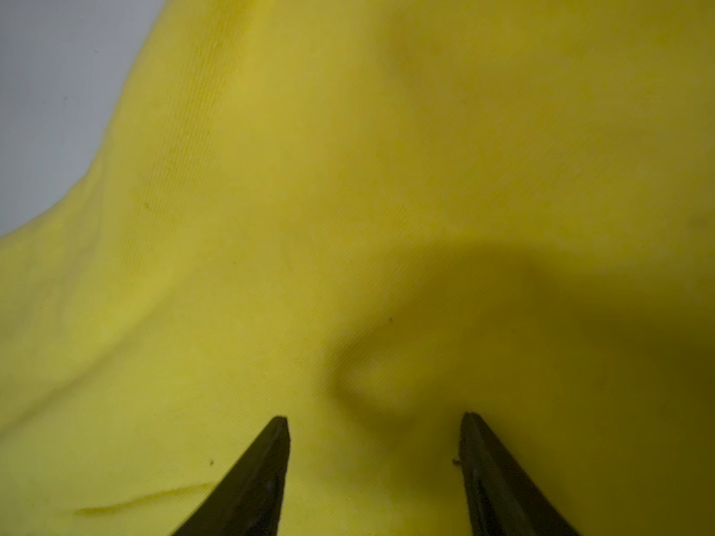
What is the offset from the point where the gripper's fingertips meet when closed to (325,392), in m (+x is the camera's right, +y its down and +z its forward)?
(-0.015, -0.005, 0.017)

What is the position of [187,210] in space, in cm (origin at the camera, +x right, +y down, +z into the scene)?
(-7.3, -2.3, 13.3)

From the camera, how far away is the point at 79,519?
16.5 centimetres

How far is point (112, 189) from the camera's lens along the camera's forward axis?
14.4 cm

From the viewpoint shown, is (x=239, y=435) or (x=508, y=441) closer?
(x=508, y=441)

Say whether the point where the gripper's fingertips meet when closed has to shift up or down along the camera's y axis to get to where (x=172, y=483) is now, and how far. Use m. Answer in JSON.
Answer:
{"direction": "down", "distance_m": 0.041}

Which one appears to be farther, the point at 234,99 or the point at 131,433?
the point at 131,433

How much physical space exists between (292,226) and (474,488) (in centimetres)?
9.8

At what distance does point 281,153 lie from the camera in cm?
11.7

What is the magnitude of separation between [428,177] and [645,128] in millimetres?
59

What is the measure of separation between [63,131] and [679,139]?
0.296m

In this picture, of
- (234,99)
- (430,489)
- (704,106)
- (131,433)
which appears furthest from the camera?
(131,433)

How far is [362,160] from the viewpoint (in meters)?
0.106

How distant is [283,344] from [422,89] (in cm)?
9.9

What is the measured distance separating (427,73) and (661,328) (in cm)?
9.7

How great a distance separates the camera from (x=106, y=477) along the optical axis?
15.3cm

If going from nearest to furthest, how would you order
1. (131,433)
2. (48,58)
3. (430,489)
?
1. (430,489)
2. (131,433)
3. (48,58)

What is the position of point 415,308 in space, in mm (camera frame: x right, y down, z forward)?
(20, 13, 101)

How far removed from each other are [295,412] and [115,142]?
140 millimetres

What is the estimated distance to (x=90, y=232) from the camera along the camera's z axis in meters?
0.162

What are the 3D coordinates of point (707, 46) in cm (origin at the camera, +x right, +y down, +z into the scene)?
(9.0, -5.4, 7.1)

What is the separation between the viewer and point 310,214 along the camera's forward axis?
0.113 m

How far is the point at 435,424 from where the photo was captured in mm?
99

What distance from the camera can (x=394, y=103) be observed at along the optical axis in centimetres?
10.1

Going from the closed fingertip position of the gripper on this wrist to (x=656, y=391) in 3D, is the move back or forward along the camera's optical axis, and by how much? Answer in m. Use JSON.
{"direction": "back", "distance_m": 0.019}

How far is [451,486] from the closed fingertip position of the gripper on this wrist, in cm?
3.2

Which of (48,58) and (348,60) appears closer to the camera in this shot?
(348,60)
